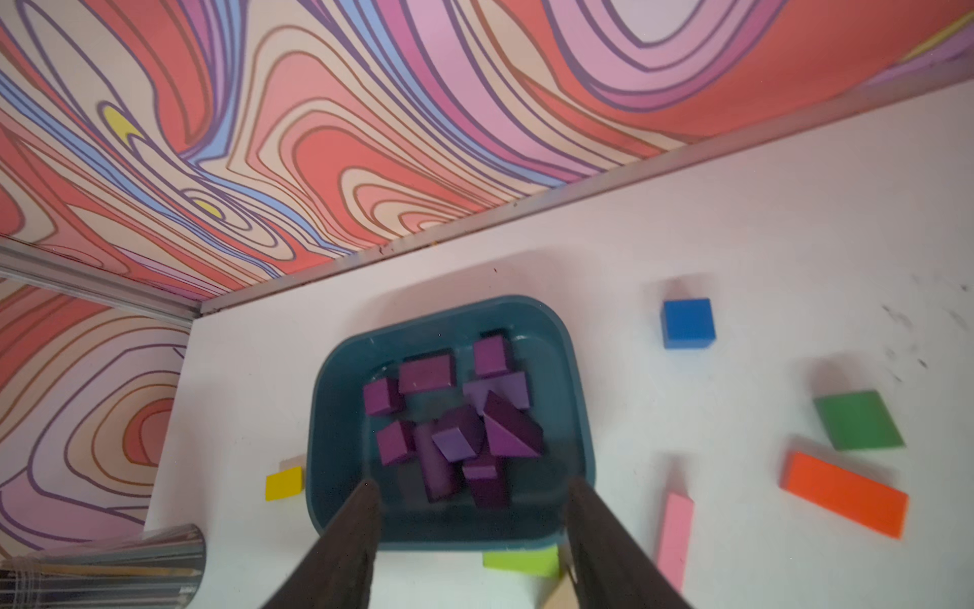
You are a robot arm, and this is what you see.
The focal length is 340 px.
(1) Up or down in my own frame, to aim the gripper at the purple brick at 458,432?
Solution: It's down.
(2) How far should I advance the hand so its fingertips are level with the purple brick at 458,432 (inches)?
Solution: 5.8 in along the approach axis.
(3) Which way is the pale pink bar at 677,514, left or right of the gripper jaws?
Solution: Right for the pale pink bar at 677,514.
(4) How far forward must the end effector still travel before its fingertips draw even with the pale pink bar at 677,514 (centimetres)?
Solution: Roughly 8.0 cm.
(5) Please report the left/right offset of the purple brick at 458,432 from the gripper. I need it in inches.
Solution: Close to 0.5 in left.
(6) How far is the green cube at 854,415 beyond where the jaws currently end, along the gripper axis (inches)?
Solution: 3.7 in along the approach axis.
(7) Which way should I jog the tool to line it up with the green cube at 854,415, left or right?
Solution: Hmm, right.
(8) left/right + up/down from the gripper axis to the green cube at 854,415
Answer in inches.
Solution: Move 9.0 in right and 2.3 in down.
